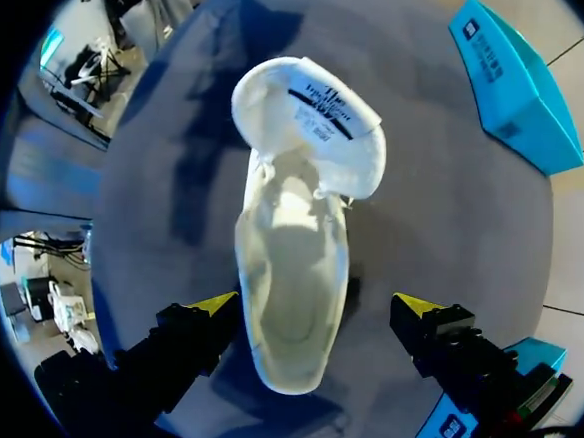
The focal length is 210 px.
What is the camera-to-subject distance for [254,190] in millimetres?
223

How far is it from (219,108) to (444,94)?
13.74 inches

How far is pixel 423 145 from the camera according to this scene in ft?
0.746

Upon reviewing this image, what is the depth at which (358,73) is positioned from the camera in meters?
0.240

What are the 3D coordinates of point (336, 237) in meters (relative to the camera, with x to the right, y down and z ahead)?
(0.045, 0.019, 0.212)

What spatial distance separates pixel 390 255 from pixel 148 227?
1.008 feet

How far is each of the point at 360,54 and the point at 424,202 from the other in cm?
24.9

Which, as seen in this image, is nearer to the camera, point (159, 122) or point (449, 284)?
point (449, 284)

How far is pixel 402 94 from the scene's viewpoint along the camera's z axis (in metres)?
0.235

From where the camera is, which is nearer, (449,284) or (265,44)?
(449,284)

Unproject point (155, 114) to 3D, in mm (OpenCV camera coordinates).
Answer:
(-219, -160, 249)

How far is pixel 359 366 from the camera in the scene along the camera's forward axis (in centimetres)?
21.0

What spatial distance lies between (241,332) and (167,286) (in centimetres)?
11.1

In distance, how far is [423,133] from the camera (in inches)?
9.00

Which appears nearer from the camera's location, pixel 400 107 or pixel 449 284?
pixel 449 284

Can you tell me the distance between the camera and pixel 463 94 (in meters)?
0.231

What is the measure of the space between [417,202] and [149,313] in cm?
38.8

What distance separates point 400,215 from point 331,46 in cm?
28.1

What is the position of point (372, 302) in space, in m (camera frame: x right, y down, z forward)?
(0.091, 0.097, 0.216)

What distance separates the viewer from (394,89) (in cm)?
23.6

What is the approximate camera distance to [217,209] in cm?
23.2
